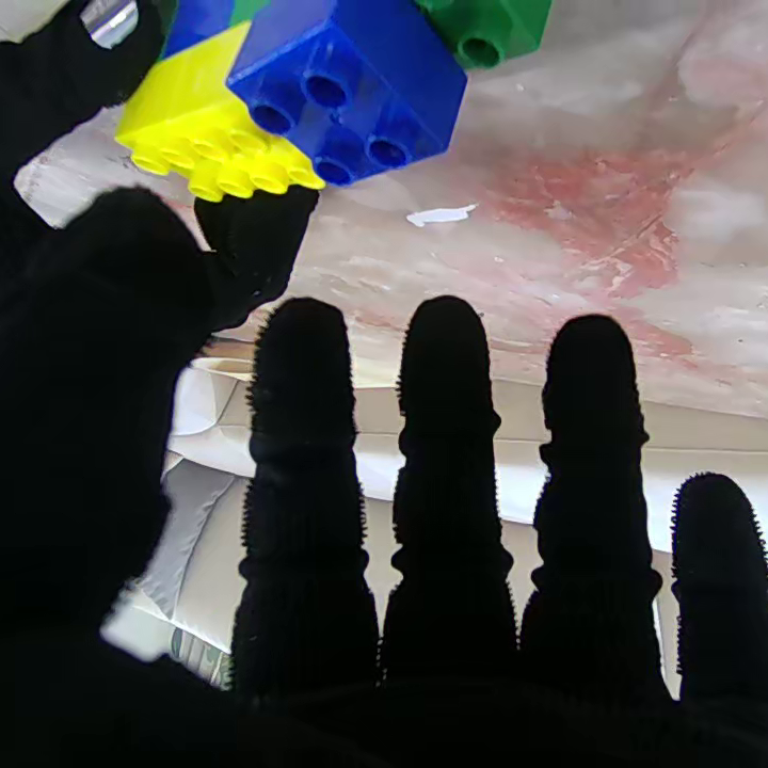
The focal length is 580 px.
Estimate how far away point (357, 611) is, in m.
0.112
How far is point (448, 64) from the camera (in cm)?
11.3
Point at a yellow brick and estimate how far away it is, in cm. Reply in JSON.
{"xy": [190, 134], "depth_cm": 13.7}
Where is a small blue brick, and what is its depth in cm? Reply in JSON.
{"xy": [346, 73], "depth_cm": 9.8}
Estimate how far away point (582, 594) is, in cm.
11.6
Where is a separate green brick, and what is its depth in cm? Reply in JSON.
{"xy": [489, 30], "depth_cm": 10.7}
